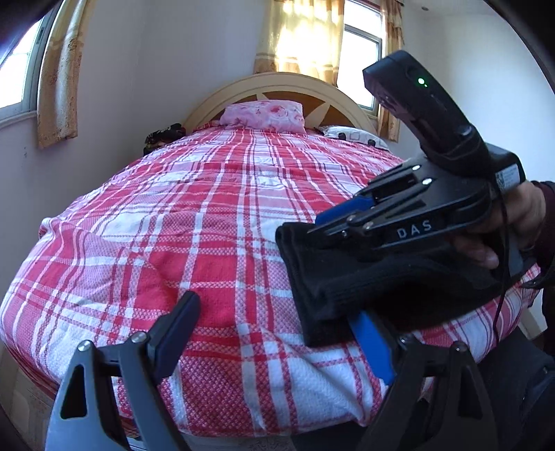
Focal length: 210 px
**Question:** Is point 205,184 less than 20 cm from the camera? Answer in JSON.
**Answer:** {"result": false}

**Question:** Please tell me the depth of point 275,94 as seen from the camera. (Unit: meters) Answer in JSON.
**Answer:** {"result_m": 1.524}

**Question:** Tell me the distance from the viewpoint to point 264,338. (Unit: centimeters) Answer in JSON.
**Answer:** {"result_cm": 11.0}

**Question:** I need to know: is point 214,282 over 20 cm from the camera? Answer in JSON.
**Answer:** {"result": false}

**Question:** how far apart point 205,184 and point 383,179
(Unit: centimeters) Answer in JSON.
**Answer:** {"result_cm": 23.6}

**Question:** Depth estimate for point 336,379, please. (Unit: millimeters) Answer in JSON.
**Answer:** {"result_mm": 94}

